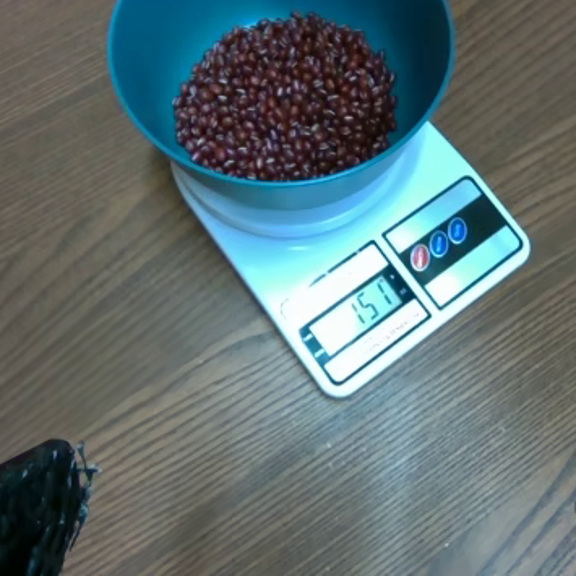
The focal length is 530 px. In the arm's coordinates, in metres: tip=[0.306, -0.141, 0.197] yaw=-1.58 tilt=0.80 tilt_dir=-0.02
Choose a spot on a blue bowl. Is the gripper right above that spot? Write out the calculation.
Blue bowl: pixel (167, 26)
Spot straight below the gripper: (332, 473)
Gap right in the image ≈ -0.094 m
Gap up in the image ≈ 0.229 m
Image right, in the arm's axes = (cos(yaw), sin(yaw)) = (cos(-1.58), sin(-1.58)) = (-0.009, -1.000)
Image up, in the arm's axes = (-sin(yaw), cos(yaw)) = (1.000, -0.009)
Move = gap right × image right + gap up × image up = -0.094 × (-0.009, -1.000) + 0.229 × (1.000, -0.009) = (0.230, 0.092) m
New position = tip + move = (0.306, -0.141) + (0.230, 0.092) = (0.536, -0.049) m
Length of the move = √(0.230² + 0.092²) = 0.248 m
Lined up (within 0.02 m)? 0.248 ≥ 0.02, so no
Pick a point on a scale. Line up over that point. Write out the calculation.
Scale: pixel (362, 268)
Spot straight below the gripper: (332, 473)
Gap right in the image ≈ 0.015 m
Gap up in the image ≈ 0.111 m
Image right, in the arm's axes = (cos(yaw), sin(yaw)) = (cos(-1.58), sin(-1.58)) = (-0.009, -1.000)
Image up, in the arm's axes = (-sin(yaw), cos(yaw)) = (1.000, -0.009)
Move = gap right × image right + gap up × image up = 0.015 × (-0.009, -1.000) + 0.111 × (1.000, -0.009) = (0.111, -0.016) m
New position = tip + move = (0.306, -0.141) + (0.111, -0.016) = (0.417, -0.157) m
Length of the move = √(0.111² + (-0.016)²) = 0.112 m
Lined up already (within 0.02 m)? 0.112 ≥ 0.02, so no
